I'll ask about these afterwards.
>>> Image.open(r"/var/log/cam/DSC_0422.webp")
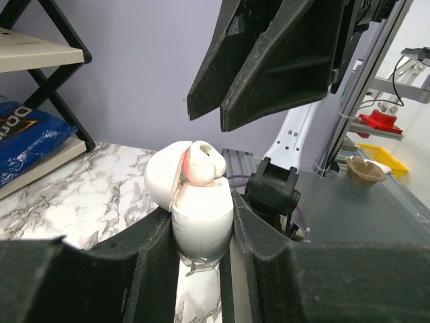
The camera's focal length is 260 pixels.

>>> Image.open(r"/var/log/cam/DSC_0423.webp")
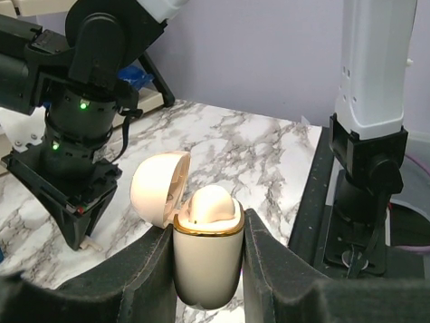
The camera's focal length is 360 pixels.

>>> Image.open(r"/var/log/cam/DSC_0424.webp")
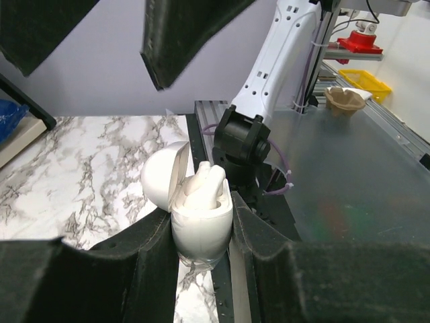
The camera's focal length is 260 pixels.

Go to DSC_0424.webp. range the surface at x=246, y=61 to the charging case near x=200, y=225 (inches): 26
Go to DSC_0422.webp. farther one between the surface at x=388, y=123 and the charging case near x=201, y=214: surface at x=388, y=123
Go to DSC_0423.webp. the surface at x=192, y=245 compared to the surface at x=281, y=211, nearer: surface at x=192, y=245
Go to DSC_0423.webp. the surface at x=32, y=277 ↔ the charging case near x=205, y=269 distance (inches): 2
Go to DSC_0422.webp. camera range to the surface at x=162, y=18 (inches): 23
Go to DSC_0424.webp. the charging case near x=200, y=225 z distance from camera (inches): 4
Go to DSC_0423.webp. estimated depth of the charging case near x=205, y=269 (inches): 4
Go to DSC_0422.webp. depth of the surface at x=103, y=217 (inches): 18
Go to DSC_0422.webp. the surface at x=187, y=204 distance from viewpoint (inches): 4
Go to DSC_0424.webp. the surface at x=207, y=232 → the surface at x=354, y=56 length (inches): 53
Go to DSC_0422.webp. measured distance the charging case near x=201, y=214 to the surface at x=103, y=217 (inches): 17
